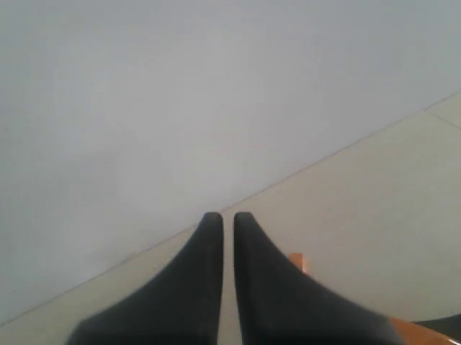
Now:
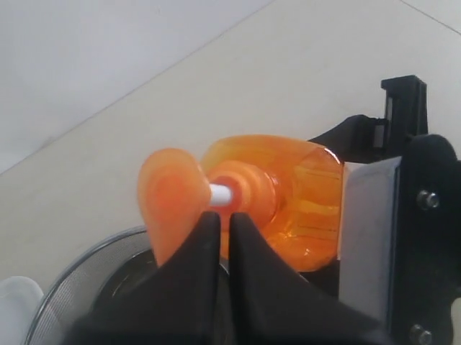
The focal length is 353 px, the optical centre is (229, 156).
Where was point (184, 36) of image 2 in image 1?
[267, 166]
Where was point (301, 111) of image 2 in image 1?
[387, 260]
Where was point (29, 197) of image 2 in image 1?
[92, 305]
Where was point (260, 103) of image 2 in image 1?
[340, 243]
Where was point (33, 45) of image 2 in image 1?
[138, 164]
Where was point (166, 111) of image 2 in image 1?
hidden
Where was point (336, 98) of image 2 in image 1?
[427, 253]
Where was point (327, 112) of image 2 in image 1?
[417, 267]
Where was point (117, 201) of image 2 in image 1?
hidden
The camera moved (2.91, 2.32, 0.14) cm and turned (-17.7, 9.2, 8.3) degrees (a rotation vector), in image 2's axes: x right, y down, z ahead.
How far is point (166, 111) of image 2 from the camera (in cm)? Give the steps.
Match in image 1: hidden, so can't triangulate
Depth by eye ~ 51.3 cm
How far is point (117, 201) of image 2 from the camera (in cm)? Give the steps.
Match in image 1: hidden, so can't triangulate
Depth by eye ~ 45.1 cm
